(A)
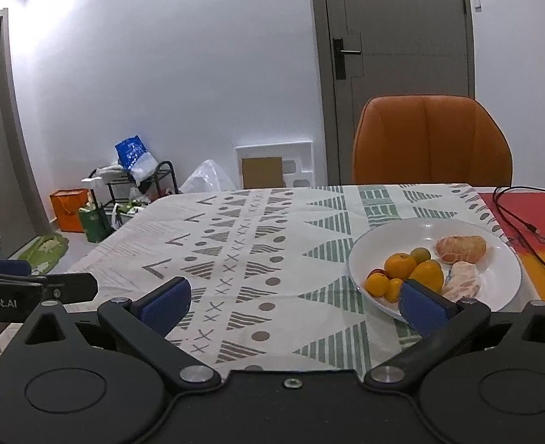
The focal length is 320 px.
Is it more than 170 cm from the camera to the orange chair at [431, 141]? no
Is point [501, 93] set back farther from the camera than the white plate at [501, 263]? yes
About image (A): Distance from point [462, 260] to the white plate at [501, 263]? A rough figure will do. Best guess: 5 cm.
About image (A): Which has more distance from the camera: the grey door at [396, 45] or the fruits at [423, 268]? I think the grey door.
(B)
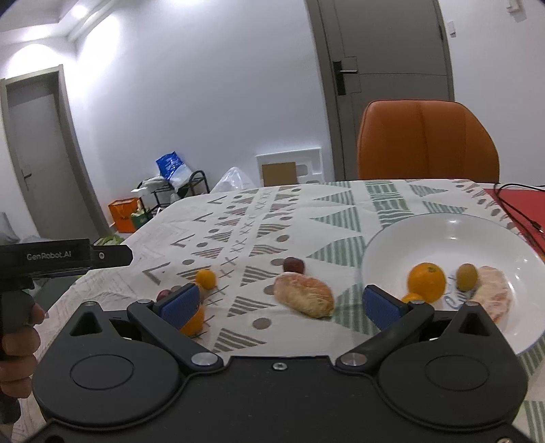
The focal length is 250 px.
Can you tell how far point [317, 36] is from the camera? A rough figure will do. Its depth is about 128 cm.
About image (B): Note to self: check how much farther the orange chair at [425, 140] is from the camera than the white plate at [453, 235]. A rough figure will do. 41 cm.
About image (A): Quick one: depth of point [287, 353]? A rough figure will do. Close to 30 cm.
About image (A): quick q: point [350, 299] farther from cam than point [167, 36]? no
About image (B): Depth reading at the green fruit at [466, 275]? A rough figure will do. Approximately 19 cm.
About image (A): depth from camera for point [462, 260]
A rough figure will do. 36 cm.
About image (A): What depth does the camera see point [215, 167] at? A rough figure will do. 188 cm from the camera.
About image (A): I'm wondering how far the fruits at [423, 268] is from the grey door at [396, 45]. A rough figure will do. That's roughly 162 cm.
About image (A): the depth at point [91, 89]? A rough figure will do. Estimated at 196 cm.
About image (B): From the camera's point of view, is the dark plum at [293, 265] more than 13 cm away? yes
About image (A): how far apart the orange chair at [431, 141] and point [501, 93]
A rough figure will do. Around 79 cm, point to point.
